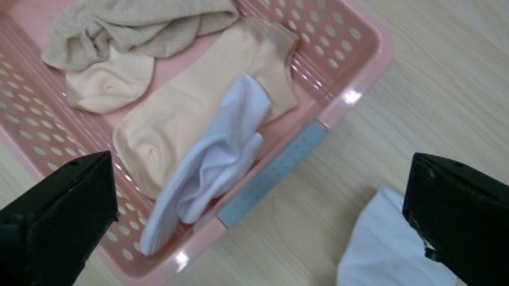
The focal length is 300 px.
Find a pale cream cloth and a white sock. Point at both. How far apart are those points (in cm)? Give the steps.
Pale cream cloth: pixel (162, 126), depth ≈ 25.4 cm
White sock: pixel (215, 166), depth ≈ 19.9 cm
Offset in the image plane ≈ 5.7 cm
Depth offset = 25.4 − 19.9 = 5.5 cm
Straight-line distance = √(offset in the image plane² + depth offset²) = √(5.7² + 5.5²) = 7.9 cm
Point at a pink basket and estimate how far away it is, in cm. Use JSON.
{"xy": [0, 13], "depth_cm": 27.8}
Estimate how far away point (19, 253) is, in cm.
5.4
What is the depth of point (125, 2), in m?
0.248
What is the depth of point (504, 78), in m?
0.244
